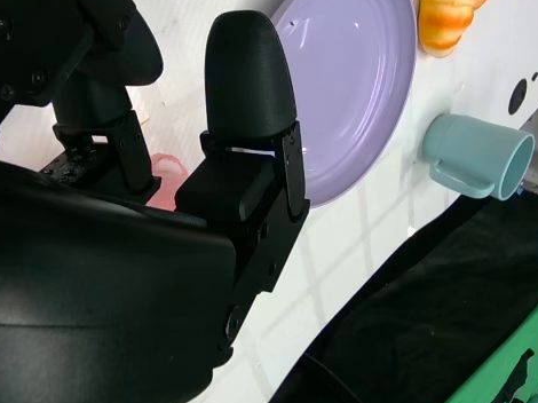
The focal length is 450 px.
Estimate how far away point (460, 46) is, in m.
0.505
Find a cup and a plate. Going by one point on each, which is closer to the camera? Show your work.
Cup: at (477, 158), depth ≈ 47.3 cm
Plate: at (346, 26), depth ≈ 35.3 cm
Comparison: 35.3 < 47.3
Closer: plate
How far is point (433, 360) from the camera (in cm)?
77.8
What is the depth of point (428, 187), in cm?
57.7
